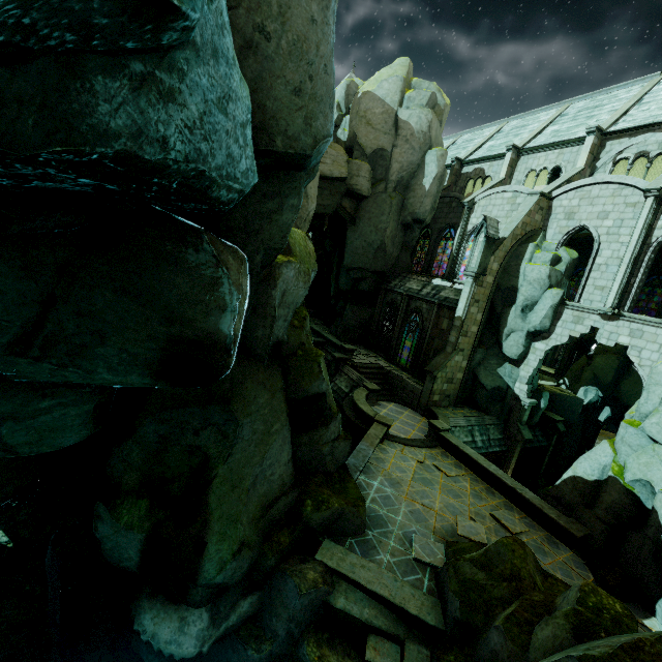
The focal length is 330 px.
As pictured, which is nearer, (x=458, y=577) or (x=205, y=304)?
(x=205, y=304)

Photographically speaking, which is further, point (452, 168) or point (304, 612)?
point (452, 168)

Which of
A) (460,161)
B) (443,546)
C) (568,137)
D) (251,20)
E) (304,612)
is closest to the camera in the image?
(251,20)

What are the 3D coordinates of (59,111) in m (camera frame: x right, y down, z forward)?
(-1.86, -1.50, 2.27)

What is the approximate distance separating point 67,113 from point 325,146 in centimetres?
578

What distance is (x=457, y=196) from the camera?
2798 centimetres

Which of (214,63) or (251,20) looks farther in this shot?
(251,20)

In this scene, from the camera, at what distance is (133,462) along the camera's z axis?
7.87 metres

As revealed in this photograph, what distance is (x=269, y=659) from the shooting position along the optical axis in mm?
7992

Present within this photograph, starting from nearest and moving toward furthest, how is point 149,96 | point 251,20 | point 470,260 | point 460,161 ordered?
1. point 149,96
2. point 251,20
3. point 470,260
4. point 460,161

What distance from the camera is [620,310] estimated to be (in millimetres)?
17359

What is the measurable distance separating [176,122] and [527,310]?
74.1 ft

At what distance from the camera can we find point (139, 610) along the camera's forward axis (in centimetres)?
780

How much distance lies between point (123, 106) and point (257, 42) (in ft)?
11.4

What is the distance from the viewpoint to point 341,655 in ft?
26.5

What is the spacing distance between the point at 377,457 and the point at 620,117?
90.5 ft

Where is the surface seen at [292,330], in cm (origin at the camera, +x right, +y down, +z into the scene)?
(-138, -2, 1174)

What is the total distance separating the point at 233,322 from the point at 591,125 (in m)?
27.9

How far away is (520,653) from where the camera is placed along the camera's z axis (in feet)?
20.8

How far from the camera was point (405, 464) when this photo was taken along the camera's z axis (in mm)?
15461

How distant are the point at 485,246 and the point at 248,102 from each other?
18736mm

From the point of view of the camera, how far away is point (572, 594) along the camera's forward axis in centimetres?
680

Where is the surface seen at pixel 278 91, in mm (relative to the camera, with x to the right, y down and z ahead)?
(-886, -4061, 5613)
